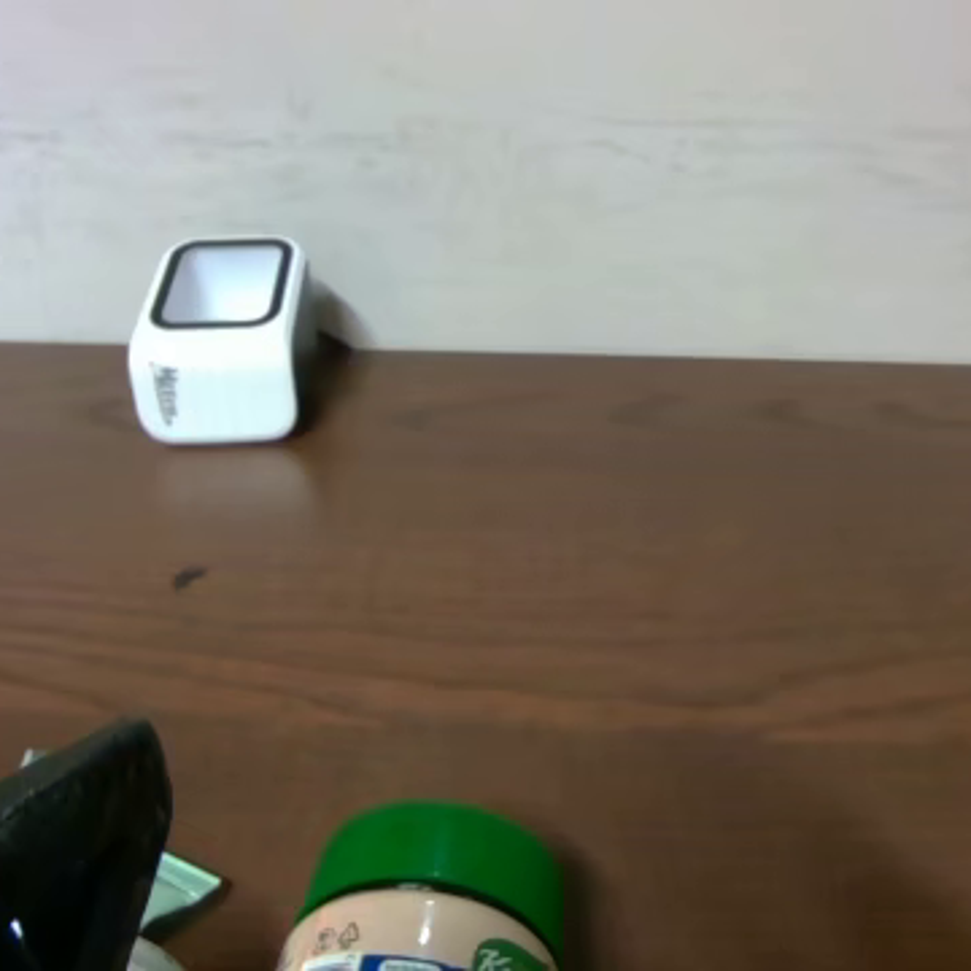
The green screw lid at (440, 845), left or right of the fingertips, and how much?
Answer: Probably 3.7 cm to the left.
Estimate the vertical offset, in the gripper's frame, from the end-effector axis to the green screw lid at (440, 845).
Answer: It's 9.2 cm down in the gripper's frame.
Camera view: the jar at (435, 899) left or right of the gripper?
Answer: The answer is left.
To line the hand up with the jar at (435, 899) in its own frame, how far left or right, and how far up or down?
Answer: It's 3.7 cm to the left and 9.4 cm down.
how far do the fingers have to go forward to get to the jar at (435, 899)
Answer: About 6.6 cm.
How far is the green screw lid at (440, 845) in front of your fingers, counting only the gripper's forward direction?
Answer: Looks like 7.9 cm.
